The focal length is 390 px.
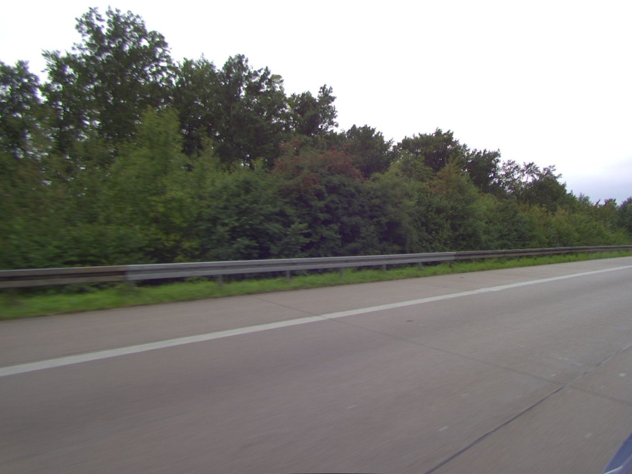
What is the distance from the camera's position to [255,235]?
13.9m

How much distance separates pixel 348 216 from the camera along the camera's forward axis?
17337 mm

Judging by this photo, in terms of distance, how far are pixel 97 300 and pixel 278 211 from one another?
7849mm

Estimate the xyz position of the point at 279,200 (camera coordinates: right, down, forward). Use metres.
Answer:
(-1.36, -1.31, 14.91)

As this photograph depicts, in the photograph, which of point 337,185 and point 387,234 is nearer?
point 337,185

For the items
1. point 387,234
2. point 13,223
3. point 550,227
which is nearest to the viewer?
point 13,223

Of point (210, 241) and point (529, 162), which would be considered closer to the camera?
point (210, 241)

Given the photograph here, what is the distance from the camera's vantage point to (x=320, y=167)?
1660 cm

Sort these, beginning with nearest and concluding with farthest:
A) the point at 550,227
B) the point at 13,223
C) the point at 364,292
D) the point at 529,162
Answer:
the point at 364,292 → the point at 13,223 → the point at 550,227 → the point at 529,162

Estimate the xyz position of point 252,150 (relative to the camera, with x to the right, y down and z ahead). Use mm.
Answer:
(-6107, -8028, 38071)

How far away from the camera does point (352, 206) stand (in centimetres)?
1722

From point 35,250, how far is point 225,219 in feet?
16.6

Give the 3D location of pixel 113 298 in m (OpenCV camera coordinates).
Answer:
(-4.08, 1.18, 8.14)

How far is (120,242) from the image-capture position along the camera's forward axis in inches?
450

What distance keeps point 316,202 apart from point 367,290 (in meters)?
6.30

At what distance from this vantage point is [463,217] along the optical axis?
71.6ft

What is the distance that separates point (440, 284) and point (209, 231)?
7.65 m

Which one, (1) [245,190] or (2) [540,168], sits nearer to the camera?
(1) [245,190]

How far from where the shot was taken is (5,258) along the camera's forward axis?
31.2 feet

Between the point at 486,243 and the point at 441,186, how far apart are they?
3.97 metres

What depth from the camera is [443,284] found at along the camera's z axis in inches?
436

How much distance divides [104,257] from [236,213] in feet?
13.9

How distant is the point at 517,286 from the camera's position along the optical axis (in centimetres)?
1071
